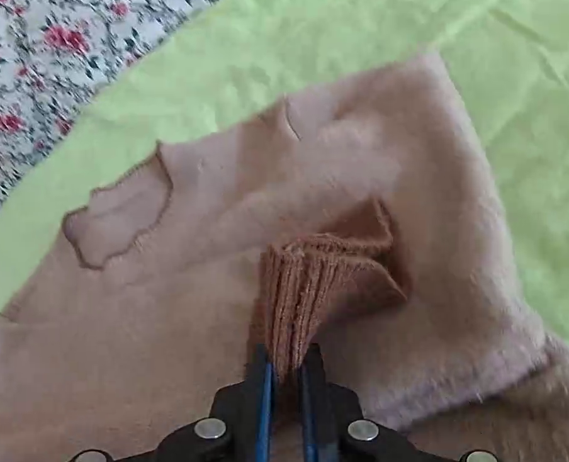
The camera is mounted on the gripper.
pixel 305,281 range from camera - 12 centimeters.
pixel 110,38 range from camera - 37 centimeters.
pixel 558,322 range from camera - 9 centimeters.
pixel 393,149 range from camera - 16 centimeters.
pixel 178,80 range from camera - 33 centimeters.
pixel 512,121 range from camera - 14 centimeters.
